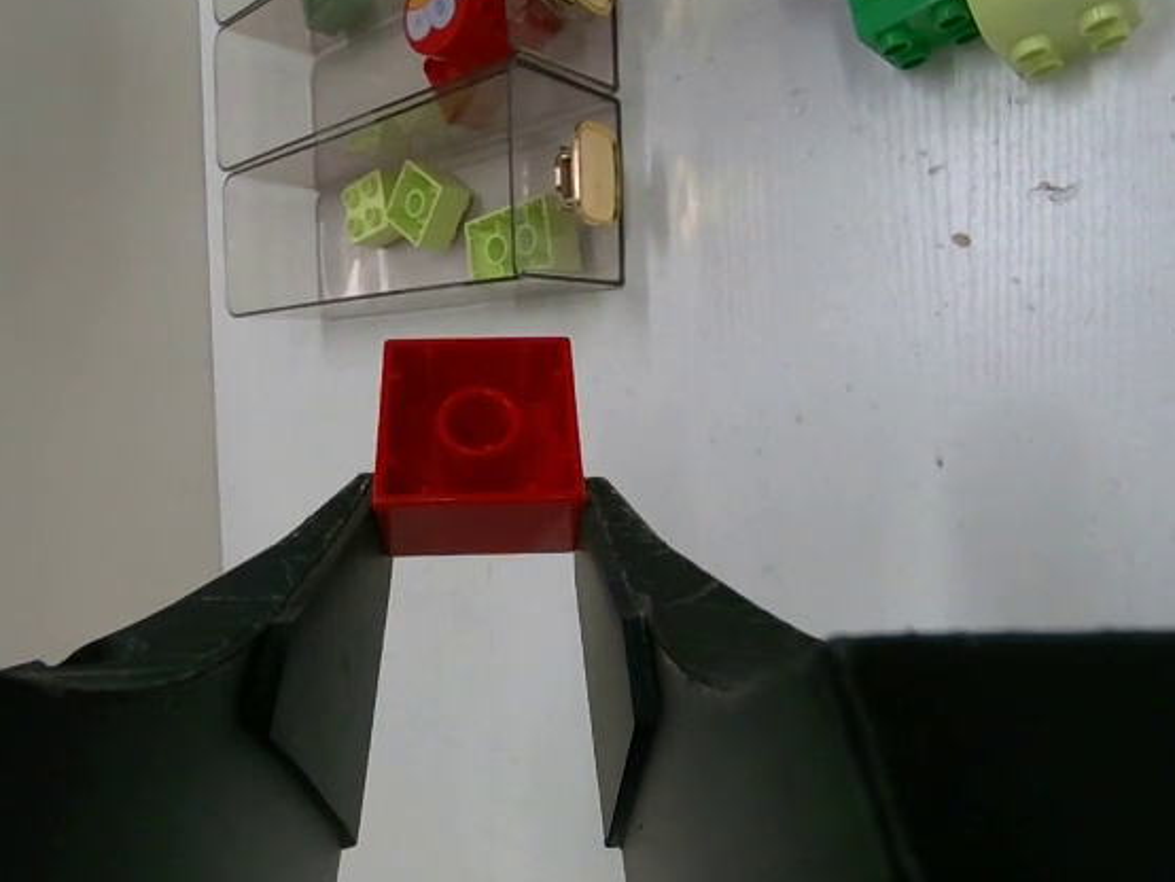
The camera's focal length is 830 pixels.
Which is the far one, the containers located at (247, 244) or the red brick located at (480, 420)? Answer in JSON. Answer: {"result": "containers"}
